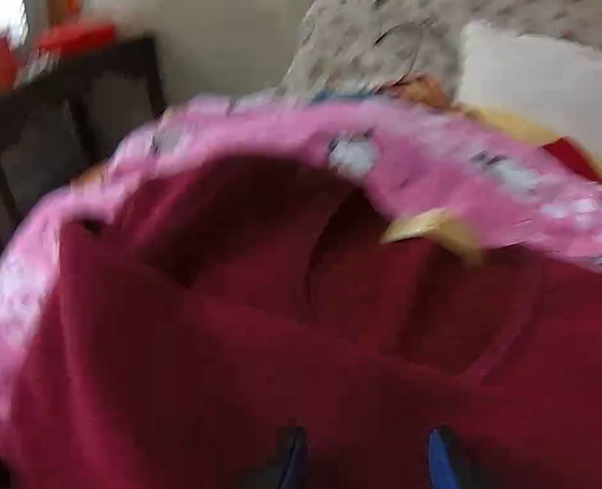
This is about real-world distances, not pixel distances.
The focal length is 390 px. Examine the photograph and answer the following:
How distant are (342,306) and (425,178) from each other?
0.437 feet

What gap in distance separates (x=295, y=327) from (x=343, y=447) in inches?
1.91

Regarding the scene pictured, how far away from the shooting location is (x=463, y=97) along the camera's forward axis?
22.76 inches

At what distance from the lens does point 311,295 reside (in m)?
0.153

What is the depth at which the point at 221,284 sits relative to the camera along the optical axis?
160 mm

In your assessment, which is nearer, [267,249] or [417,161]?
[267,249]

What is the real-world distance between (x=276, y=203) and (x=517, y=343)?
11.4 cm

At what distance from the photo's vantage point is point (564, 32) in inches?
20.04

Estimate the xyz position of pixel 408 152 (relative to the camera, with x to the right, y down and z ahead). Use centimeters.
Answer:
(7.1, -6.5, 26.1)

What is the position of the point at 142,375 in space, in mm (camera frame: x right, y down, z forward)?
(-55, 41, 121)

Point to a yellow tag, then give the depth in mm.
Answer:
(435, 230), 168 mm

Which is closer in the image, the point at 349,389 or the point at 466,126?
the point at 349,389

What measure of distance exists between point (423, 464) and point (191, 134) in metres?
0.429

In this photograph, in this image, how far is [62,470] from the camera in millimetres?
103

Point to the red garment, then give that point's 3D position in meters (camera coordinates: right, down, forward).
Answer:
[294,364], at (-0.002, 0.039, 0.126)

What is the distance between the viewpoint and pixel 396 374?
11.9cm

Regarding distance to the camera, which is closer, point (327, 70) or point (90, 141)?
point (327, 70)

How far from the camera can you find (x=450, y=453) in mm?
82

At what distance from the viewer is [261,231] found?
6.73 inches
